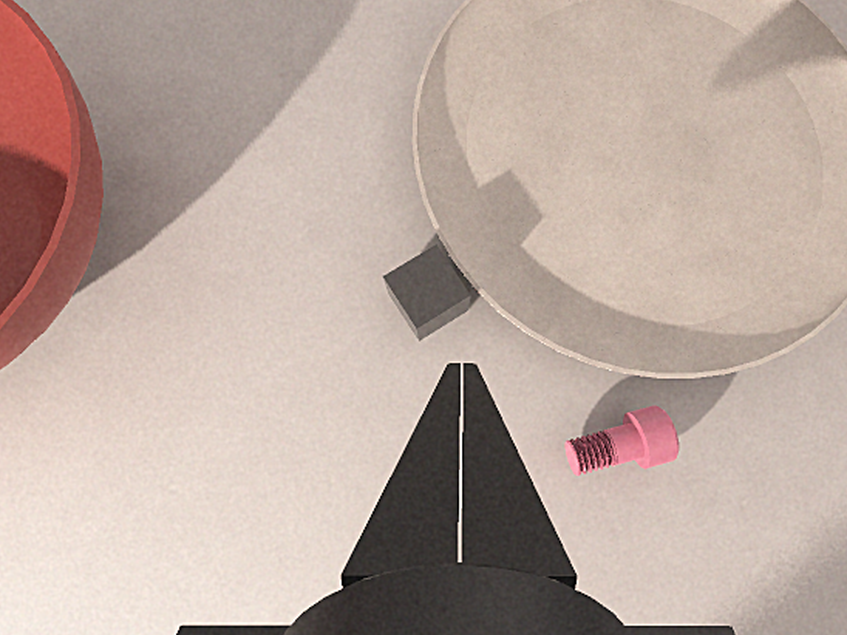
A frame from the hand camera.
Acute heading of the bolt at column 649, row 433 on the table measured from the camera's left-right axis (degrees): 14
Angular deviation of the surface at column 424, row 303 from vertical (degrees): 90
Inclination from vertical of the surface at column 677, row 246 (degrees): 90
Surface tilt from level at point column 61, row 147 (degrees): 42
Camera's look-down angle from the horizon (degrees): 76
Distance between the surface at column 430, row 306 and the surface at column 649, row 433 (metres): 0.11
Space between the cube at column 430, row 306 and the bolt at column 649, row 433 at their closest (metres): 0.07
